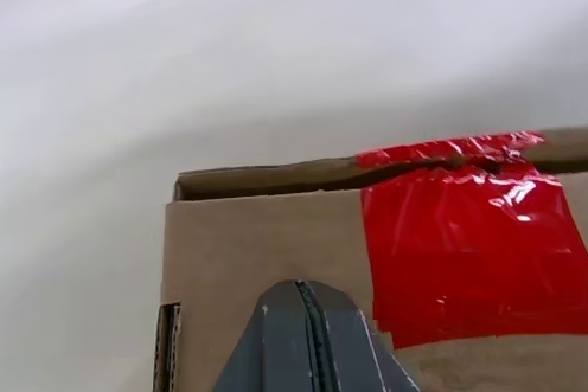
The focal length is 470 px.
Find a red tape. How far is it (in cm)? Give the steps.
Pixel: (477, 251)
Endpoints: (371, 264), (582, 243)
Size in pixels = √((582 − 371)² + (264 − 243)²) = 212 px
True size ≈ 4.5 cm
Depth = focal length × true size / size in pixels = 470 × 4.5 / 212 = 10.0 cm
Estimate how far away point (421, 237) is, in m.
0.103
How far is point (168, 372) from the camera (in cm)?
9.9
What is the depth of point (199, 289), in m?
0.105
